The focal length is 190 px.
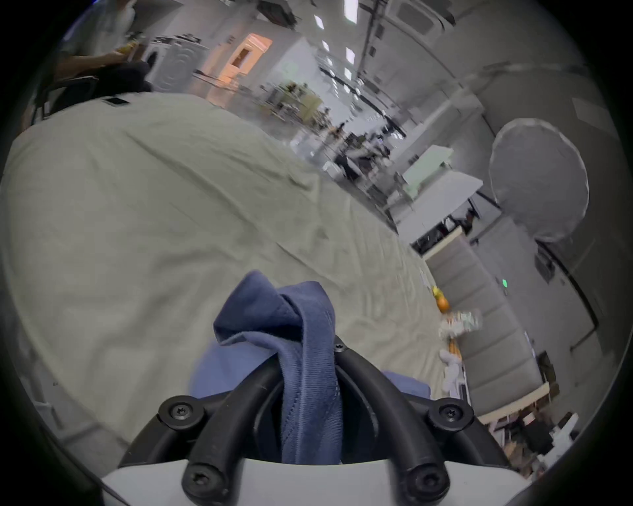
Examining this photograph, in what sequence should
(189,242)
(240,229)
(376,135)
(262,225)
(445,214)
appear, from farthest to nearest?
(376,135)
(445,214)
(262,225)
(240,229)
(189,242)

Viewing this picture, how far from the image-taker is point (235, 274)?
274 millimetres

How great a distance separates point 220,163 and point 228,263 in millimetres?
353

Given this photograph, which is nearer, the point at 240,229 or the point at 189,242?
the point at 189,242

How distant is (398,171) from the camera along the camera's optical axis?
5.12 meters

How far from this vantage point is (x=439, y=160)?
3.22m

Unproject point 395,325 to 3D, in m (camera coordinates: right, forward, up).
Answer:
(0.218, 0.467, -0.200)

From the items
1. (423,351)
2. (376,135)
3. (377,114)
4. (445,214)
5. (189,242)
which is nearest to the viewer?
(189,242)

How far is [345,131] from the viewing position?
18.513 feet

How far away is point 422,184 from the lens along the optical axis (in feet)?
11.89

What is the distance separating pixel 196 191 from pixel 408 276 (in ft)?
2.80

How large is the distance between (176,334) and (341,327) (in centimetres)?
27.8

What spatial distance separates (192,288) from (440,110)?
7.11 m

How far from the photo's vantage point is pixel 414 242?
282.4 centimetres

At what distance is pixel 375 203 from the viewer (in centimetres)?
441.6

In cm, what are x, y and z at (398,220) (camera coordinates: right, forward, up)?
(177.3, 377.5, 72.7)

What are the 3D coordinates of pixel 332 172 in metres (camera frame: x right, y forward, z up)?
(0.280, 3.195, 1.485)

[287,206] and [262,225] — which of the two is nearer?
[262,225]

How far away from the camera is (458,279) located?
0.94 m

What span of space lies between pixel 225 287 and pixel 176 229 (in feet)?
0.42

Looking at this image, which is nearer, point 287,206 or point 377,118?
point 287,206

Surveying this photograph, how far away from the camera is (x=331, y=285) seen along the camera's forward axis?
15.99 inches

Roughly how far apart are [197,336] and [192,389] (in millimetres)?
65
